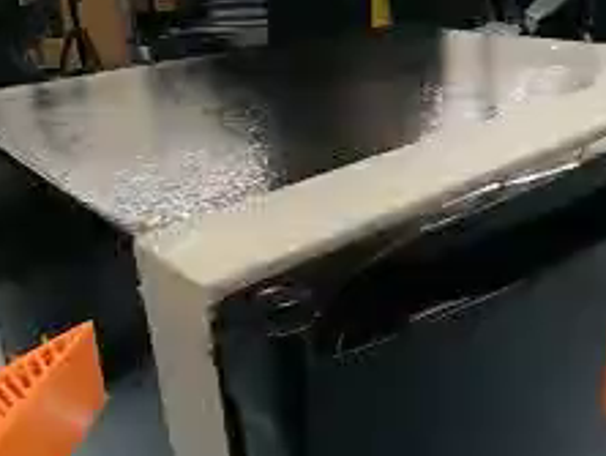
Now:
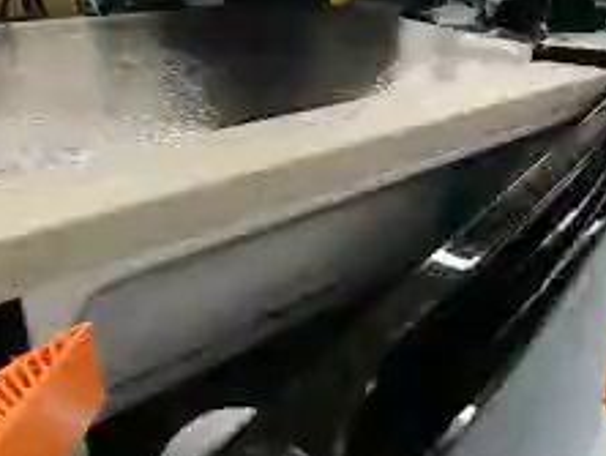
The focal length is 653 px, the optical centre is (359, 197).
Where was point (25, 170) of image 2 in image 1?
[228, 200]
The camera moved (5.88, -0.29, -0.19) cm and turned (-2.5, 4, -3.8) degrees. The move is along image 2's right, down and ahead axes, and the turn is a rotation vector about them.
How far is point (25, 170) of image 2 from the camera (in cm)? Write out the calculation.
Same point in image 1: (228, 200)
Lens distortion: small
Without the rotation = (228, 200) rotated by (2.5, -4, 3.8) degrees = (181, 161)
Parallax in x = 181 - 25 = 156 px
Pixels from centre = 181 - 359 = -178 px
Depth = (focal length × move right - pixels from centre × move ahead) / parallax = (653 × 5.88 - (-178) × (-0.19)) / 156 = (3839.64 - 33.82) / 156 = 3805.82 / 156 = 24.4 cm
